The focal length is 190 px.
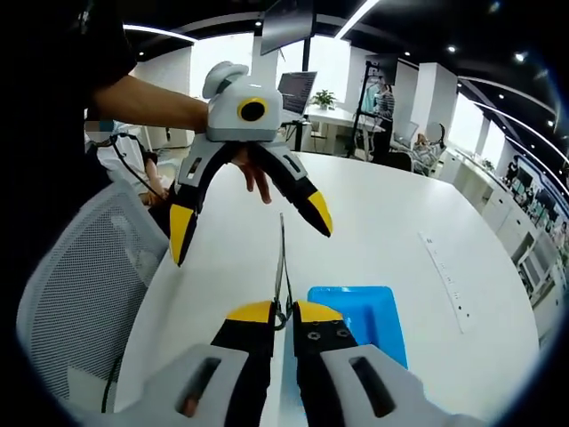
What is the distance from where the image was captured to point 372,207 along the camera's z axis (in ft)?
1.553

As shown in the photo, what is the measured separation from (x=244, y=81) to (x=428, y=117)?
4.190m

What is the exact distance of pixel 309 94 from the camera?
0.697 metres

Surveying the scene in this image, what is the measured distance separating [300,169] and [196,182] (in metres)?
0.112

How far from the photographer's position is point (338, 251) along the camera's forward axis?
1.132 feet

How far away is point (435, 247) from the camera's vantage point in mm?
364

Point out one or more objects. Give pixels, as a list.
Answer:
- tweezers (282,258)

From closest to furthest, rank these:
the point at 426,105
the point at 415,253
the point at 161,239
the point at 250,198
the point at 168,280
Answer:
the point at 168,280 → the point at 161,239 → the point at 415,253 → the point at 250,198 → the point at 426,105

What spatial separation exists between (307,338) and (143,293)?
32.8 centimetres

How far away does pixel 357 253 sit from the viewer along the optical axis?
1.126ft

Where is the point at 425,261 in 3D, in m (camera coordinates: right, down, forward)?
(0.313, 0.100, 0.328)

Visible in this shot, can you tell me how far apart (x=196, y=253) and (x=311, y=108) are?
2.704m

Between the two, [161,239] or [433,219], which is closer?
[161,239]

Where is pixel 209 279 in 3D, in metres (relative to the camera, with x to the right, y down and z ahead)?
(-0.122, 0.099, 0.271)

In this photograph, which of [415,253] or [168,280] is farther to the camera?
[415,253]

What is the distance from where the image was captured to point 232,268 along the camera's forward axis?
0.296 meters

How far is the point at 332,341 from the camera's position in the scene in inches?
2.55

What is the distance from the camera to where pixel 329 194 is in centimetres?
50.3
